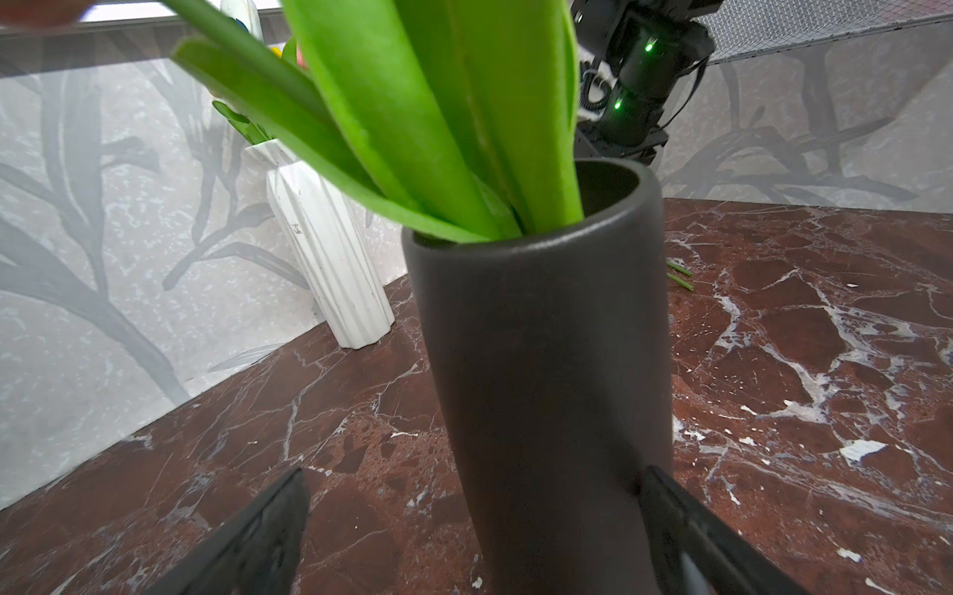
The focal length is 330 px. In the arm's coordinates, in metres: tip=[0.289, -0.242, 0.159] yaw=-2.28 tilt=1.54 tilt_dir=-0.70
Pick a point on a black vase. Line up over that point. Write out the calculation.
Black vase: pixel (544, 313)
Going straight down, the gripper lands at: (498, 563)
Gap right in the image ~ 0.027 m
Gap up in the image ~ 0.001 m
Image right, in the arm's axes = (cos(yaw), sin(yaw)) = (cos(-2.28), sin(-2.28)) = (-0.651, -0.759)
Image up, in the arm's axes = (-sin(yaw), cos(yaw)) = (0.759, -0.651)
Move = gap right * image right + gap up * image up = 0.027 * (-0.651, -0.759) + 0.001 * (0.759, -0.651) = (-0.017, -0.021) m
New position = tip + move = (0.289, -0.242) + (-0.017, -0.021) = (0.272, -0.263) m
Length of the move = sqrt((-0.017)**2 + (-0.021)**2) = 0.027 m
Lined up to begin with (within 0.02 m)? 0.027 >= 0.02, so no
